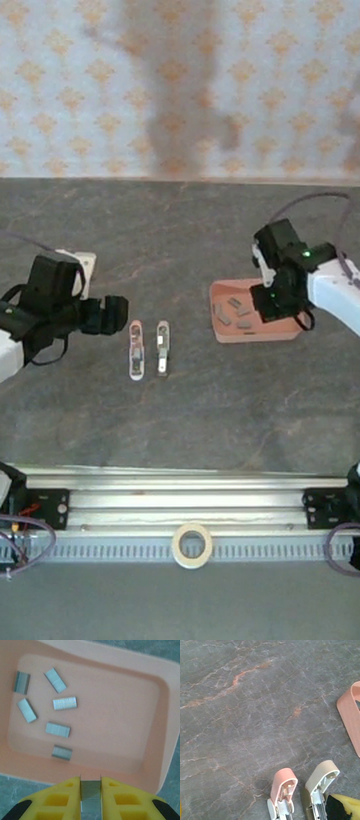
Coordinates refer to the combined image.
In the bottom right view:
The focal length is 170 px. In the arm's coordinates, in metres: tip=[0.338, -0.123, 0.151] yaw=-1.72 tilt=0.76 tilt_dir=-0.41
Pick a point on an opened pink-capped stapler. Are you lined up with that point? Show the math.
Opened pink-capped stapler: at (284, 785)
Where the gripper would land if lowered vertically: (229, 795)
Error right in the picture ≈ 0.052 m
Error up in the picture ≈ 0.010 m
Picture right, in the arm's axes = (cos(yaw), sin(yaw)) = (cos(-1.72), sin(-1.72)) = (-0.149, -0.989)
Picture up, in the arm's axes = (-sin(yaw), cos(yaw)) = (0.989, -0.149)
Move = error right × picture right + error up × picture up = 0.052 × (-0.149, -0.989) + 0.010 × (0.989, -0.149) = (0.002, -0.053) m
Goal = tip + move = (0.338, -0.123) + (0.002, -0.053) = (0.340, -0.176) m
Length of the move = √(0.002² + (-0.053)²) = 0.053 m
Lined up (within 0.02 m)? 0.053 ≥ 0.02, so no
